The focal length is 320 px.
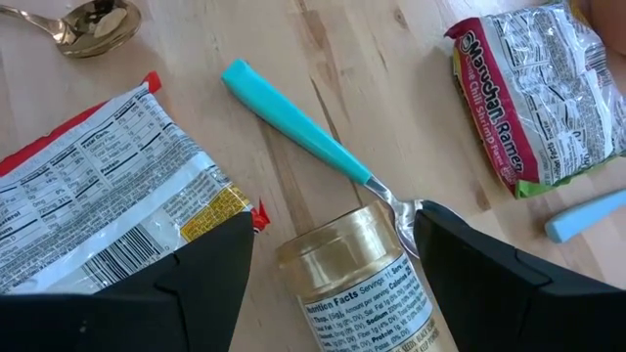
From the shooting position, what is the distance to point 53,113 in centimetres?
18.4

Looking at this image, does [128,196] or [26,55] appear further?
[26,55]

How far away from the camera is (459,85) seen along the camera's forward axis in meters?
0.233

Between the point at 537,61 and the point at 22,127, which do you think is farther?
the point at 537,61

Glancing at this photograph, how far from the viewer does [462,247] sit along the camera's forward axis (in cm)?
7.9

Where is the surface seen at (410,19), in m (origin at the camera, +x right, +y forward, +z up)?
(0.076, 0.243, 0.118)

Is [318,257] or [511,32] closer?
[318,257]

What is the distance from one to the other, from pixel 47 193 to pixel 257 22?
160 mm

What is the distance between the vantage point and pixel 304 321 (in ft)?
0.592

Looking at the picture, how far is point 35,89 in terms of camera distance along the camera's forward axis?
185 mm

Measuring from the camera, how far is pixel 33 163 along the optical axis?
154 mm

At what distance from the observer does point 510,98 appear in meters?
0.198

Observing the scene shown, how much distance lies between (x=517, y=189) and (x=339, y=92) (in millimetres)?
131

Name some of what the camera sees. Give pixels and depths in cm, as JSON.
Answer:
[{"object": "gold-lidded jar", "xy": [361, 279], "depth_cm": 13.4}, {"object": "teal-handled spoon", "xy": [311, 132], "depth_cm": 19.5}]

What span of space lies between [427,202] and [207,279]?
16.5 cm

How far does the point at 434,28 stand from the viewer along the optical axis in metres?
0.245

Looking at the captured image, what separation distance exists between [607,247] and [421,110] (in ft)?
0.538

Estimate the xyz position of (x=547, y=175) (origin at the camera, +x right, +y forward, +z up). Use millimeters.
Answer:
(148, 198, -1)
